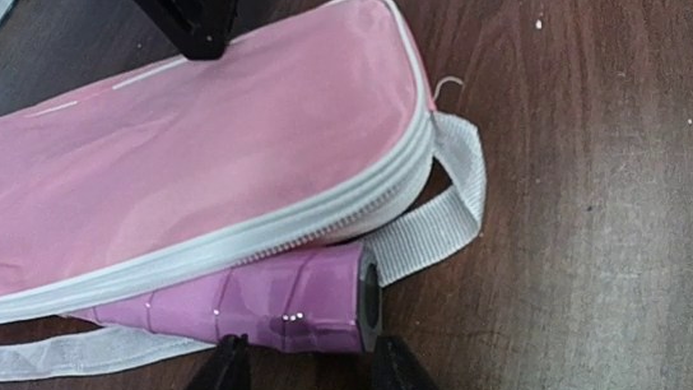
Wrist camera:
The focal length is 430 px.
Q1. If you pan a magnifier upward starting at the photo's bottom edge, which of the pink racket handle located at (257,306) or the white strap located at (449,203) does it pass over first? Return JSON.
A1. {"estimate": "the pink racket handle"}

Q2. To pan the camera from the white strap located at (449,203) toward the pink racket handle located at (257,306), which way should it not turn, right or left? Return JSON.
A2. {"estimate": "right"}

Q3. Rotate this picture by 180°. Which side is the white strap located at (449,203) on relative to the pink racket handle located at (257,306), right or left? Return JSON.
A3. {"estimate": "left"}

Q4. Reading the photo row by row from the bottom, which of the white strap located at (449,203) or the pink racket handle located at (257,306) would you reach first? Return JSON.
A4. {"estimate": "the pink racket handle"}

